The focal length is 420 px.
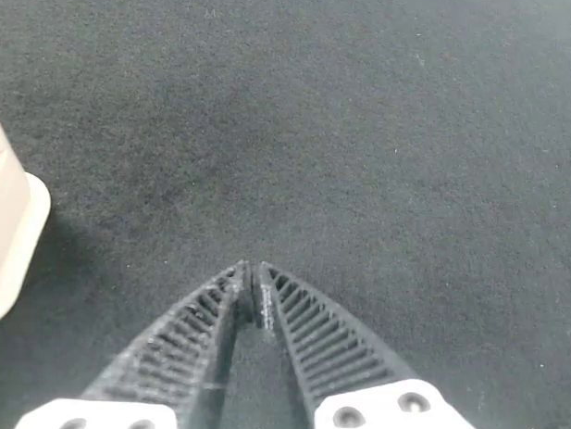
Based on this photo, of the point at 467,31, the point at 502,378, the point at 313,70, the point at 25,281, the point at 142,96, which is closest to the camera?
the point at 25,281

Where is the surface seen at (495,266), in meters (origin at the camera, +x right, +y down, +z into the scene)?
(0.111, 0.027, 0.223)

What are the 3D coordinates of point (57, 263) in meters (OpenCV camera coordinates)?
(-0.096, 0.021, 0.178)

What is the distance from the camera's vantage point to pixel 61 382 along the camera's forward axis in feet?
0.521

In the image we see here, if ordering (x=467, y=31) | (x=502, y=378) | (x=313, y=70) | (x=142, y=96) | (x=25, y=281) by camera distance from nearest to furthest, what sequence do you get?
(x=25, y=281), (x=502, y=378), (x=142, y=96), (x=313, y=70), (x=467, y=31)

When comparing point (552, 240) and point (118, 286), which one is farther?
point (552, 240)

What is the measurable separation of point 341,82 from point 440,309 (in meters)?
0.147

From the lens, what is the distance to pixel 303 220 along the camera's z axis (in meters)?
0.213

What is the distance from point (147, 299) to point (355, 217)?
109 mm

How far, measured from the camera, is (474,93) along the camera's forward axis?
0.286 meters

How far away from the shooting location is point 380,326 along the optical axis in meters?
0.195

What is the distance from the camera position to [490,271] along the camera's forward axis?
0.727 ft

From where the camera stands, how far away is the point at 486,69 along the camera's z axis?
0.986ft

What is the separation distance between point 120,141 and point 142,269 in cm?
7.0

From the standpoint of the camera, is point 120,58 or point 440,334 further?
point 120,58

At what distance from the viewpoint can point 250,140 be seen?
0.229m

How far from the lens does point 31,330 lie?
0.540 feet

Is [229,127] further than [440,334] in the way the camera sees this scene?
Yes

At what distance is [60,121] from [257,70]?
0.113 meters

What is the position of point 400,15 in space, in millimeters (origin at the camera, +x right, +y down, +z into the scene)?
(84, -146, 310)

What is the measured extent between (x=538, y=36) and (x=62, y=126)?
1.148ft

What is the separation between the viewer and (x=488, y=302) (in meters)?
0.212

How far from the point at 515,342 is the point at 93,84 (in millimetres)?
251
